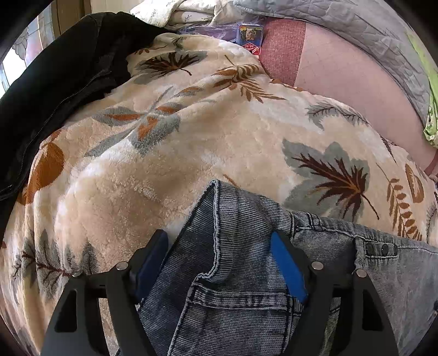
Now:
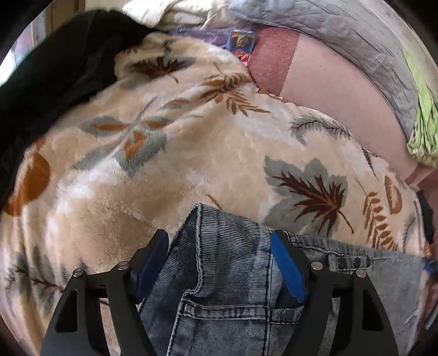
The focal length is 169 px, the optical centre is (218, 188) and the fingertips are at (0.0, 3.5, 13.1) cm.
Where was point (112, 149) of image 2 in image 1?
[126, 135]
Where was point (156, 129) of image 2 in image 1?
[170, 114]
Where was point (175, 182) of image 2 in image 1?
[189, 162]
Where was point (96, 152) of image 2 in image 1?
[110, 139]
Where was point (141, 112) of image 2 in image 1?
[155, 102]
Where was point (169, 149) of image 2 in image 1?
[183, 130]
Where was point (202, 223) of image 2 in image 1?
[220, 200]
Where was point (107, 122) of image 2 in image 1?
[122, 112]
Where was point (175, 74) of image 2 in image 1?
[187, 68]
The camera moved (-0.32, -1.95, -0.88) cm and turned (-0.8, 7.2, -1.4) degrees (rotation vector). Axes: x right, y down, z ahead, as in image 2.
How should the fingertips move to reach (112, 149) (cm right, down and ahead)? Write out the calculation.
Same point in image 1: (126, 135)
Lens distortion: too large to triangulate
Depth by eye ~ 14.6 cm
Right of the camera ~ -10.9 cm
Down from the camera ~ -4.0 cm
Offset = (right, down, depth) - fingertips = (-10.9, -4.0, 14.6) - (0.0, 3.5, 13.1) = (-10.9, -7.5, 1.5) cm
Between the fingers? no
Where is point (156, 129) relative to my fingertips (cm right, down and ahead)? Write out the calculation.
Same point in image 1: (170, 114)
Lens distortion: too large to triangulate
Depth by eye ~ 15.1 cm
Right of the camera ~ -6.1 cm
Down from the camera ~ -5.8 cm
Offset = (right, down, depth) - fingertips = (-6.1, -5.8, 15.1) - (0.0, 3.5, 13.1) = (-6.1, -9.3, 2.0) cm
Between the fingers? no
